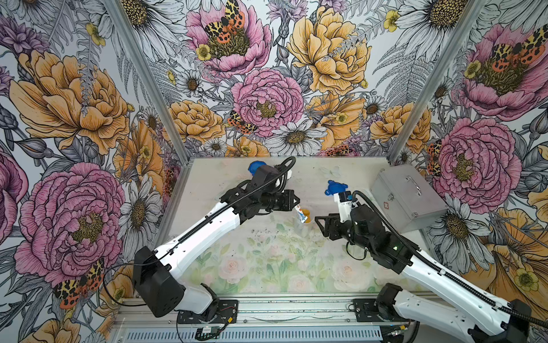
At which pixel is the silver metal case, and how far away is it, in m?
(404, 188), 0.935 m
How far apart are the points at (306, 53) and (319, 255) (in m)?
0.81
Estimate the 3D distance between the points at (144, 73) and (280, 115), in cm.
59.0
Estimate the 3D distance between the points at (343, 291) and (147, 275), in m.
0.65
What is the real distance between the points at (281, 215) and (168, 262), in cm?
63.1
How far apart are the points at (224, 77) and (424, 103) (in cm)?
89.8
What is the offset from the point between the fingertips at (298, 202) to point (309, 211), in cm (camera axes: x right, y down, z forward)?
5.4, 5.0, 12.6
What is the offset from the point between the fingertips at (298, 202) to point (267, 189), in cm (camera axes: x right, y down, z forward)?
-9.7, -5.5, -15.9
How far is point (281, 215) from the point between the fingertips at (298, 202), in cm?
28.0
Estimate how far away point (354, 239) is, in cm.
60.6
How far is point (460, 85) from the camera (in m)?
0.81
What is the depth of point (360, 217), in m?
0.55
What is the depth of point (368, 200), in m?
0.51
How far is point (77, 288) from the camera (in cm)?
60.2
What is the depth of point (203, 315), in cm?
64.5
